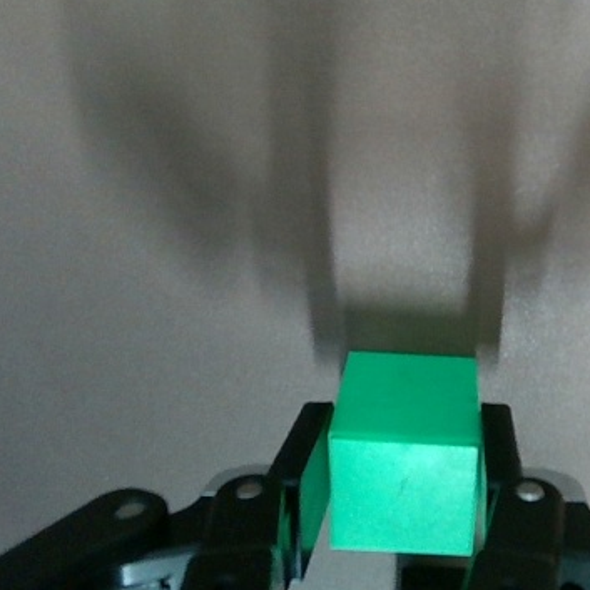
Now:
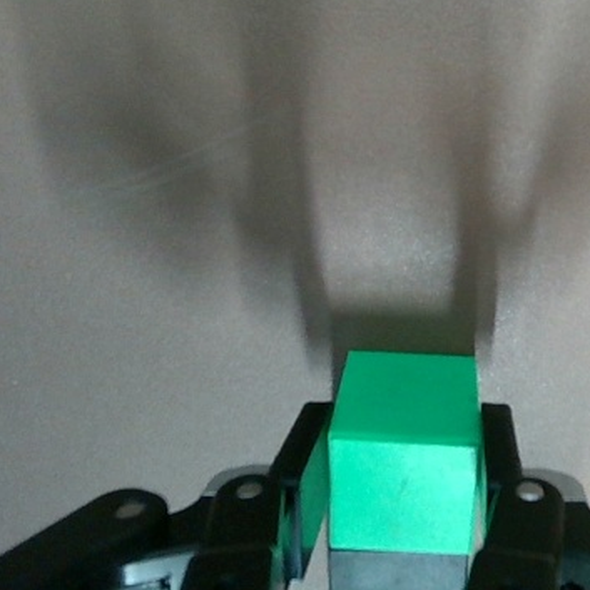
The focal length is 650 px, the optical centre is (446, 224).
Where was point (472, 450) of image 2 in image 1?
moved
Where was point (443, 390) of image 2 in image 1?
moved
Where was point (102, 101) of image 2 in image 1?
[196, 258]
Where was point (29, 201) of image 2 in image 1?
[127, 335]
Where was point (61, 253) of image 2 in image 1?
[151, 377]
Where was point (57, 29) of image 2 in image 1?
[162, 200]
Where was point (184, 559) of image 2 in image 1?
on the gripper
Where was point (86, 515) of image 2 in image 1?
on the gripper
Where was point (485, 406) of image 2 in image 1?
on the gripper
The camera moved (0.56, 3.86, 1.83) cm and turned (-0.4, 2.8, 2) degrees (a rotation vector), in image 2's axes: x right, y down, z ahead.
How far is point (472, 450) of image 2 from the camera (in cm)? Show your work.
Match in image 1: it moved, so can't triangulate
Depth by eye ≈ 13.9 cm
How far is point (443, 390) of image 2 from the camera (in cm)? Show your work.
Match in image 1: it moved, so can't triangulate
Depth by eye ≈ 15.7 cm
